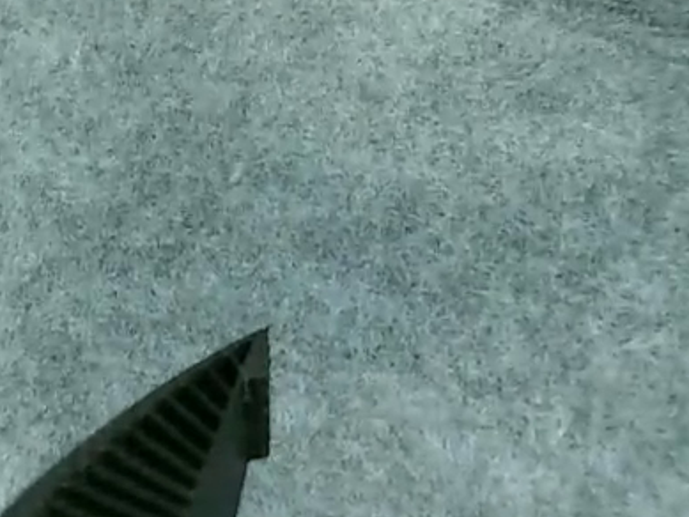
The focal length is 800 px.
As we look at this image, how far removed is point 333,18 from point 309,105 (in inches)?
0.95

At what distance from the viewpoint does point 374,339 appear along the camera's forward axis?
7.21 inches

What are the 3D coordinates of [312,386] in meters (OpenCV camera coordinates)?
(-0.007, 0.029, 0.184)

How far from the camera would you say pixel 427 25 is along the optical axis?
0.198m

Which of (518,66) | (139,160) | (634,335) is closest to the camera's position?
(634,335)

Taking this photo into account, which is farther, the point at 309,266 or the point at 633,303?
the point at 309,266

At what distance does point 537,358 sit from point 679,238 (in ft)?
0.127

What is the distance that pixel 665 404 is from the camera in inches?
6.47

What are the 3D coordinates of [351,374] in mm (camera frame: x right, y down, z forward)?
(2, 26, 183)

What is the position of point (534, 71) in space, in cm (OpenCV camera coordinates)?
(4.4, -4.4, 18.8)

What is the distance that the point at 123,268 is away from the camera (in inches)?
8.02

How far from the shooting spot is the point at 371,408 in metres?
0.180

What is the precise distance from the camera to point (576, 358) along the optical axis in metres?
0.171

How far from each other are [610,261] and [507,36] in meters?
0.059

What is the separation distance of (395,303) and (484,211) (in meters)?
0.029

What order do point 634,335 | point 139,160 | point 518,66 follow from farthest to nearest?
point 139,160 → point 518,66 → point 634,335

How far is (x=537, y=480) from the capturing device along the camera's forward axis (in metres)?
0.167

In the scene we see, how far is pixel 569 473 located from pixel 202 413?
0.285 ft

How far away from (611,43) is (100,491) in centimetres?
15.0

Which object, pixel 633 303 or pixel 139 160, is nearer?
pixel 633 303

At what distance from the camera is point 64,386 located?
0.200m

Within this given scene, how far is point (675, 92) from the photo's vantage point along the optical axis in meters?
0.179

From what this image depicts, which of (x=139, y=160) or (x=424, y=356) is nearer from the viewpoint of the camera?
(x=424, y=356)
